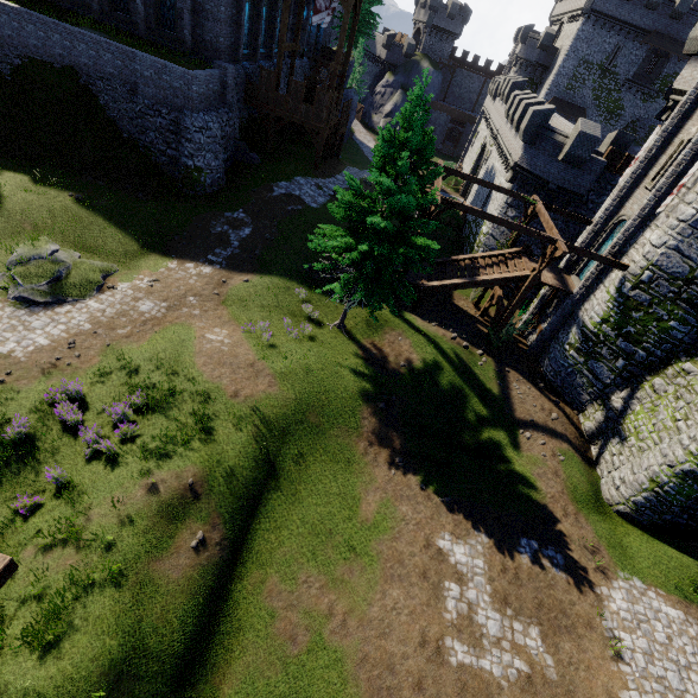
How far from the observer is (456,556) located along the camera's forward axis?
514 inches

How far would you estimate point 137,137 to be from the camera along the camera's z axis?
922 inches

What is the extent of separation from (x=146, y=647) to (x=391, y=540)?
24.2 ft

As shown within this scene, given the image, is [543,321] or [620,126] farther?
[620,126]

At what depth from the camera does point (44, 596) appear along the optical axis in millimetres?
8968

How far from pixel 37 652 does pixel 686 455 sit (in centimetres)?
2026

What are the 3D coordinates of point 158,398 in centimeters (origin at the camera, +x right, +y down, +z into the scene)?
(-688, 177, 1398)

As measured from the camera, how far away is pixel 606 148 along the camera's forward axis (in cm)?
2583

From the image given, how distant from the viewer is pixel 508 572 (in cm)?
1303

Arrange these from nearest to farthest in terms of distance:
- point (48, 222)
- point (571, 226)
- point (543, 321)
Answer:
point (48, 222), point (543, 321), point (571, 226)

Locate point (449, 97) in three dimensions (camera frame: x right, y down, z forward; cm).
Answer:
(1681, -4192, 6236)

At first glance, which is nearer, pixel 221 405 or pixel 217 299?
pixel 221 405

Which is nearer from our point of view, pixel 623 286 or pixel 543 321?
pixel 623 286

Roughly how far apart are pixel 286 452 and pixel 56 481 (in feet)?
22.3

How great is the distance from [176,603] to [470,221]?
116ft

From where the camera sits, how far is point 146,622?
917cm

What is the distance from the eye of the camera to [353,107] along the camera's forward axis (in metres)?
44.8

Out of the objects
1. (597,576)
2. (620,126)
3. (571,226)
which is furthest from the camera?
(620,126)

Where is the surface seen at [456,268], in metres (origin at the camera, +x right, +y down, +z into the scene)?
(6.53, -4.87, 22.74)

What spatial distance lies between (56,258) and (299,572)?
17.1m

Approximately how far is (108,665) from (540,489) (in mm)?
15043

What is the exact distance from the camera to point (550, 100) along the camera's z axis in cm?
4775

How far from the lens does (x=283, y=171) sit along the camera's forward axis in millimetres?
26684
